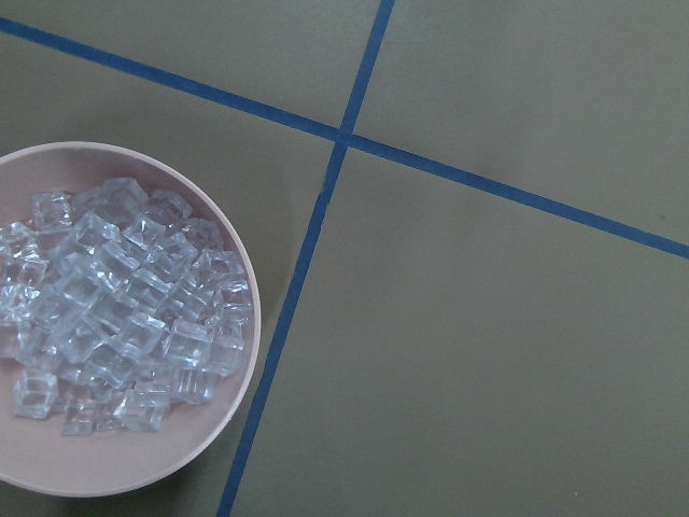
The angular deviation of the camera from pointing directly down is 4°.
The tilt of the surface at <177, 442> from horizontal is 78°.
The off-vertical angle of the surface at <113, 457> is 19°.
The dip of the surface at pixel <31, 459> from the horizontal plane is 81°.
